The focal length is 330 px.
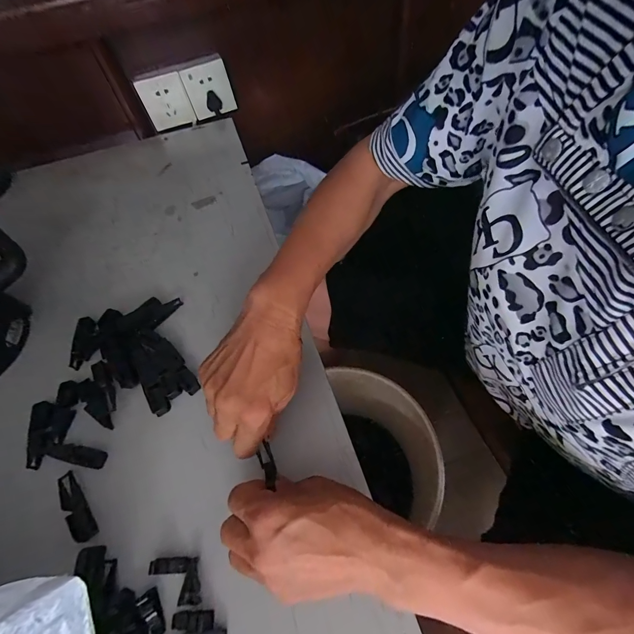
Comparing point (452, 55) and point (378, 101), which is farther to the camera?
point (378, 101)

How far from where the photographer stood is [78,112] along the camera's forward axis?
0.641m

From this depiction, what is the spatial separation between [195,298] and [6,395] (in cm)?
22.1

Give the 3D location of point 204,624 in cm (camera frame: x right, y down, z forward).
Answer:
(-8.1, 22.3, 24.1)

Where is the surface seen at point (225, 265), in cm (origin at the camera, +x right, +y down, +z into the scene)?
(-12.3, -6.9, 44.5)

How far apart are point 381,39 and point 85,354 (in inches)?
32.76

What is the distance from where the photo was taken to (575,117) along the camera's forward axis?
0.174m

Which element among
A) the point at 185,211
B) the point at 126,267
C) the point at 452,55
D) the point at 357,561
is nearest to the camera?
the point at 357,561

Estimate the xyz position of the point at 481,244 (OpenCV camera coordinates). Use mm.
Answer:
(123, -54, 247)

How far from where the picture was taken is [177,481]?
307 mm

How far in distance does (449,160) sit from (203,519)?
1.223ft

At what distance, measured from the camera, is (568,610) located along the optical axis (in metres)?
0.191

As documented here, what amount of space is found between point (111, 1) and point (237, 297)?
1.661 feet

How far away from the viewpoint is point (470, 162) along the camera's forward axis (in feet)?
0.875

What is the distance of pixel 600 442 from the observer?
206mm

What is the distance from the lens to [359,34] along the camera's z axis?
2.253 ft

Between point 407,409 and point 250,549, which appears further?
point 407,409

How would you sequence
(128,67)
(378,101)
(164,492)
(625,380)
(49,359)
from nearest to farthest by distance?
(625,380)
(164,492)
(49,359)
(128,67)
(378,101)

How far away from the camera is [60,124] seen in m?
0.650

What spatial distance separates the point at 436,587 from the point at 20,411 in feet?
1.367

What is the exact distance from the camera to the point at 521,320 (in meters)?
0.234

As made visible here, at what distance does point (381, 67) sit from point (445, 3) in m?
0.180

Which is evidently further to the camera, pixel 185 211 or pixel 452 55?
pixel 185 211
